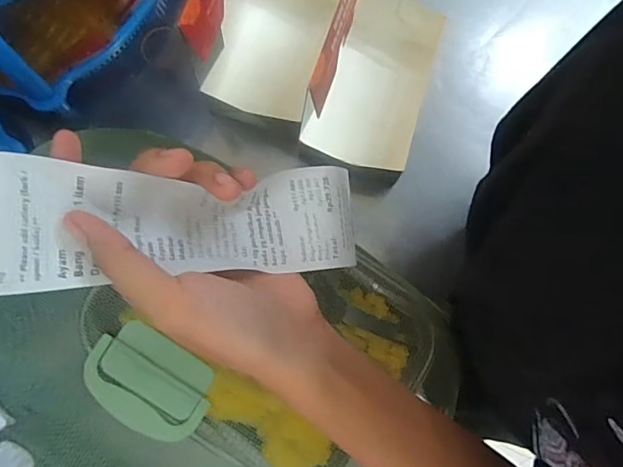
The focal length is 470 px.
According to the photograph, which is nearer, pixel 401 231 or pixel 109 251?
pixel 109 251

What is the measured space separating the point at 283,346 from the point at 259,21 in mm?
457

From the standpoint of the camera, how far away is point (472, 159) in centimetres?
52.3

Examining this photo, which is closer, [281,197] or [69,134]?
[69,134]

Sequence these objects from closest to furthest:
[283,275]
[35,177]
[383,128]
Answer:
[35,177] < [283,275] < [383,128]

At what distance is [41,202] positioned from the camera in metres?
0.19

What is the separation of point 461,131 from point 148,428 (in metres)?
0.42

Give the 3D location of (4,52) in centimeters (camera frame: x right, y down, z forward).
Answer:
(-26.9, -15.9, 41.0)

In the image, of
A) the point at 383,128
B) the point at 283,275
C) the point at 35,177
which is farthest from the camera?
the point at 383,128

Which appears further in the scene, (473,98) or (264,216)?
(473,98)

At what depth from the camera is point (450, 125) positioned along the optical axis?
1.720ft

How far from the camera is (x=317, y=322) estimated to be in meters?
0.24

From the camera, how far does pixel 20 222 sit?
0.19 meters

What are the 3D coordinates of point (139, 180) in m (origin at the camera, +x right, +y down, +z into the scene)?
(-0.076, -0.023, 0.207)

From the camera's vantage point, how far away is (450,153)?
1.721 ft

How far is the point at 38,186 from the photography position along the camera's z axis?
7.52 inches

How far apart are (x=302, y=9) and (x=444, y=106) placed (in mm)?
196

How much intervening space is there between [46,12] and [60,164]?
0.46m

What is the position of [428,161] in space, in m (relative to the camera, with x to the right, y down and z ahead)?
(0.130, -0.080, 0.525)

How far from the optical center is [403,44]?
54.1 cm

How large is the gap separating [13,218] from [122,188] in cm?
4.3

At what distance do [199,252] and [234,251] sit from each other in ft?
0.06

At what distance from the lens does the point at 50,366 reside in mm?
367
